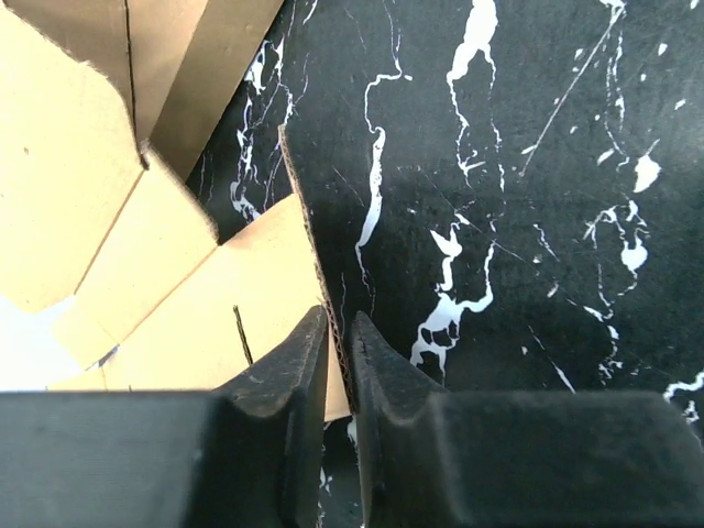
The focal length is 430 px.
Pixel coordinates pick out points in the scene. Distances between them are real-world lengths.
> Between the point at (140, 118) and the point at (661, 361), what's the distance? A rough figure will do. Use a full sentence.
Measured in 3D, the distance from the point at (140, 118) to the point at (661, 361) is 0.26 metres.
> Estimate the distance between the camera and the point at (463, 228). A rough figure will do. Use a full sentence.
The picture puts the point at (463, 228) at a depth of 0.15 metres.
> The point at (491, 256) and the point at (384, 332): which of them is farther from the lens? Use a full sentence.
In terms of distance to the camera, between the point at (491, 256) and the point at (384, 332) the larger belongs to the point at (384, 332).
> How far does the point at (662, 56) lie from the point of view of this shot? A rough figure will do. Use a full sentence.
Measured from the camera, the point at (662, 56) is 0.11 metres away.
> Depth comparison between the point at (339, 57) and the point at (140, 118): which is farther? Use a full sentence.
Between the point at (339, 57) and the point at (140, 118), the object deeper in the scene is the point at (140, 118).
> Give me the range from the camera to the point at (661, 361). A rough figure will do. Tell me briefly.
The depth of the point at (661, 361) is 0.11 metres.
